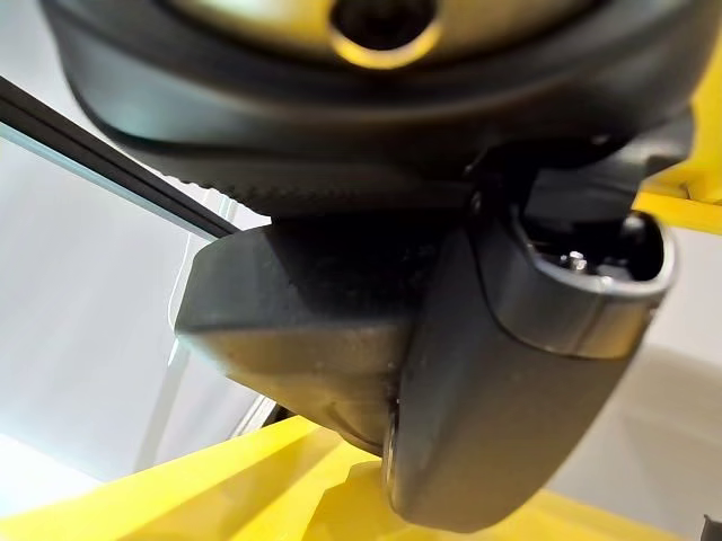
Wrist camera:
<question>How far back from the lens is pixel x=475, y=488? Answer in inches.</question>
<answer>3.1</answer>
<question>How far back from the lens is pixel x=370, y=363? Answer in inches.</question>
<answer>3.1</answer>
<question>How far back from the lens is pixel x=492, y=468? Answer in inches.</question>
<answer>2.9</answer>
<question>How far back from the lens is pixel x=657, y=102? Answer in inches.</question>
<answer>1.8</answer>
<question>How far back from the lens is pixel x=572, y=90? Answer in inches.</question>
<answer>1.7</answer>
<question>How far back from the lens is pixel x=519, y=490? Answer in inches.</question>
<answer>3.1</answer>
